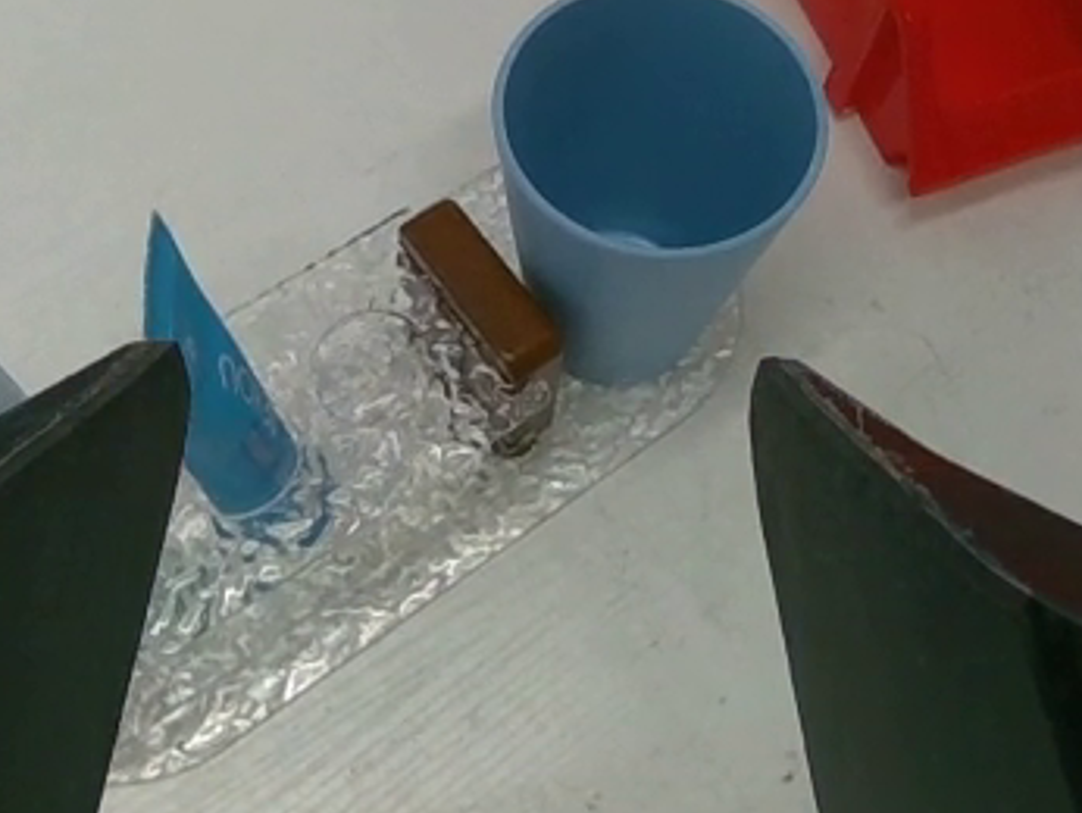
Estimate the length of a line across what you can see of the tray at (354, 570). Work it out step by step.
Physical size ≈ 11.8 cm
Edge pixels: (254, 305), (453, 582)
Apparent size = √((453 - 254)² + (582 - 305)²) = 341 px
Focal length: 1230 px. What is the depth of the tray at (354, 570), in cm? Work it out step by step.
Distance from the camera = focal length · physical size / apparent size = 1230 · 11.8 / 341 = 42.6 cm
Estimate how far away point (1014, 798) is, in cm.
7.3
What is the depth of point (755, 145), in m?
0.360
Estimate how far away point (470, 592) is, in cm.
39.3
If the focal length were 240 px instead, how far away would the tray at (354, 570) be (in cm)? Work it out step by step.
Distance from the camera = focal length · physical size / apparent size = 240 · 11.8 / 341 = 8.3 cm
